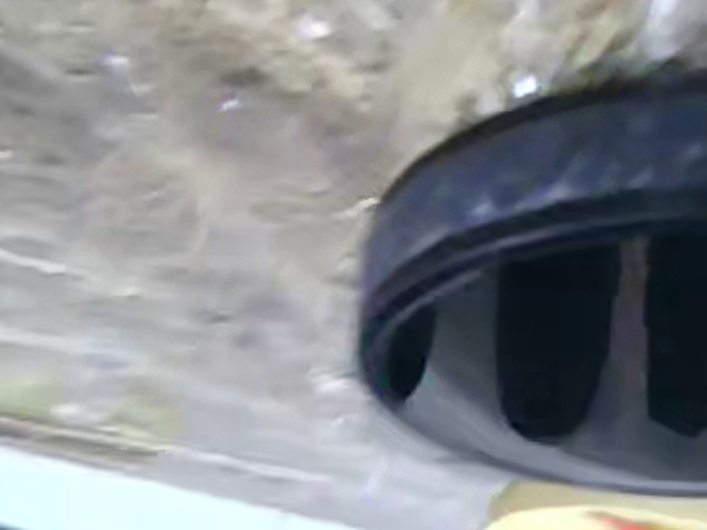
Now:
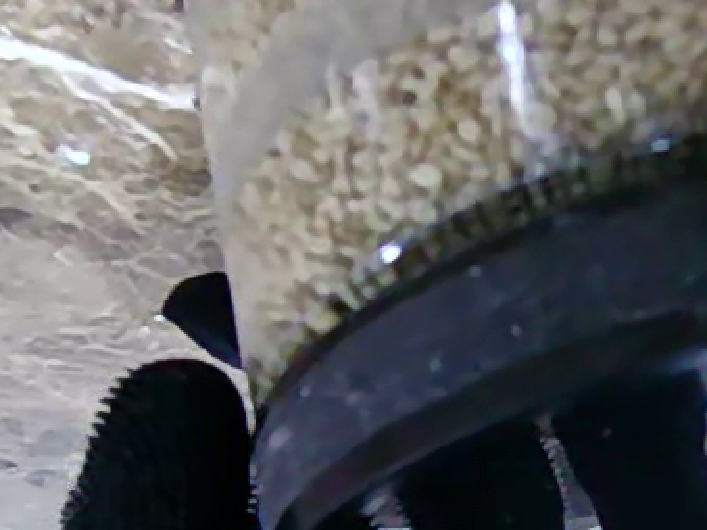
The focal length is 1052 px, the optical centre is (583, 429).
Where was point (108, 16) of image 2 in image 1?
out of view
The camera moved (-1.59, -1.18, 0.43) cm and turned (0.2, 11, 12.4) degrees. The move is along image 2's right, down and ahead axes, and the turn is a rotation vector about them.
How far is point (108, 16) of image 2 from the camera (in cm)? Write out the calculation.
In image 1: out of view, so can't triangulate
Depth by eye ~ 15.6 cm
